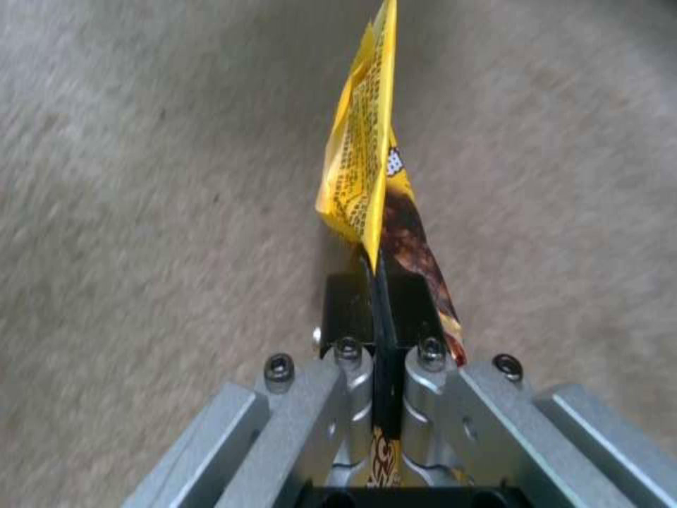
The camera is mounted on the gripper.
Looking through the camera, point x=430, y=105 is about 233 millimeters away.
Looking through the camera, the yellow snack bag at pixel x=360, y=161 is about 139 millimeters away.
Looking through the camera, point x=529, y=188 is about 215 millimeters away.
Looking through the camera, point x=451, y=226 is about 199 millimeters away.
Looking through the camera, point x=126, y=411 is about 149 millimeters away.
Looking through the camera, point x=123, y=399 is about 151 millimeters away.
